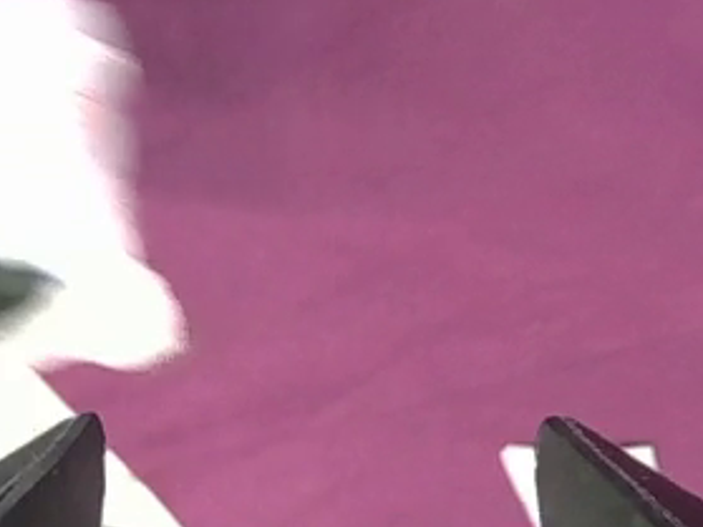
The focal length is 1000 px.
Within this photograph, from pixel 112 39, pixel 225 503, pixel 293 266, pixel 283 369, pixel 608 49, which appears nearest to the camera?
pixel 608 49

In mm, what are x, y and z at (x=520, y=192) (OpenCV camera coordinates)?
(45, -19, 270)

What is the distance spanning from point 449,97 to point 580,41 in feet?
0.12

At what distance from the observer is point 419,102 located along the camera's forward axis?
0.27 m

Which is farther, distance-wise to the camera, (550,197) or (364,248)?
(364,248)

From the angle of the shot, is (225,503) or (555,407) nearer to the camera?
(555,407)

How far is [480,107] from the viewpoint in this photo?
0.26 meters

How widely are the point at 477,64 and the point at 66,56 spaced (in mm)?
131

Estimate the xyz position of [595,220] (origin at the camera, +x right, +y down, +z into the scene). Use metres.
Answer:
(0.065, -0.011, 0.265)

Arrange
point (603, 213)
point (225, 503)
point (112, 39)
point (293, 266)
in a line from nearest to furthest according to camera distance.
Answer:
point (603, 213), point (112, 39), point (293, 266), point (225, 503)

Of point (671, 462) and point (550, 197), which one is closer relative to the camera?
point (550, 197)

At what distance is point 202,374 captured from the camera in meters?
0.38

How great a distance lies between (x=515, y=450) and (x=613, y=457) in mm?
213

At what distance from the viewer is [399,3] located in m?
0.25

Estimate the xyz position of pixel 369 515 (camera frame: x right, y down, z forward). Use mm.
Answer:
(7, 100, 388)

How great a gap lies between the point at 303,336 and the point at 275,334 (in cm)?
1.1

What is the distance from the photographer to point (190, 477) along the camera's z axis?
421 millimetres

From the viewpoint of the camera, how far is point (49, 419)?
1.479ft

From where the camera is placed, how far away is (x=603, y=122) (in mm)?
247

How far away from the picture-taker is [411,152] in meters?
0.28

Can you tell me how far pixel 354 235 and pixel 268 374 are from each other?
0.264ft

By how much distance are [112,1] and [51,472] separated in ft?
0.65

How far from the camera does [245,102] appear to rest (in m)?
0.29
